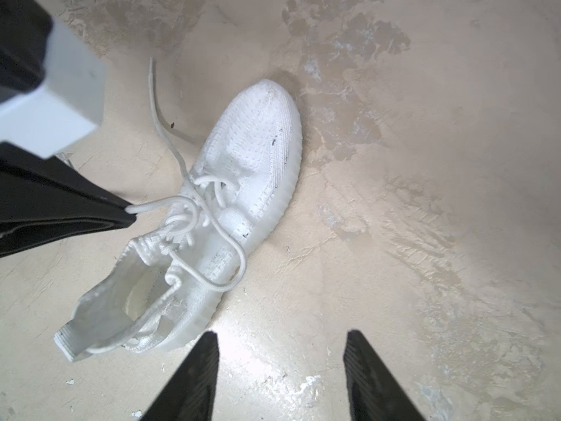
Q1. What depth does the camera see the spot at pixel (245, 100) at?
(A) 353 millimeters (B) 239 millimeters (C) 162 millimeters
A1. (B) 239 millimeters

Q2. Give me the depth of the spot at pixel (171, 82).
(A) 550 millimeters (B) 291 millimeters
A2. (B) 291 millimeters

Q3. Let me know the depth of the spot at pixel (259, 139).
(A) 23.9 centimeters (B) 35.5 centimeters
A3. (A) 23.9 centimeters

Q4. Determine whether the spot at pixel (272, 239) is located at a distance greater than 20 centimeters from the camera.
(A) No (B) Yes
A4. (B) Yes

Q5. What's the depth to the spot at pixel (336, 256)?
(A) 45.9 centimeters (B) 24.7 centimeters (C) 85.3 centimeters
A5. (B) 24.7 centimeters

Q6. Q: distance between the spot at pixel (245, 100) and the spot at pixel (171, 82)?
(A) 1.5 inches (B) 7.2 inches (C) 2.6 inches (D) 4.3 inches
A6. (D) 4.3 inches

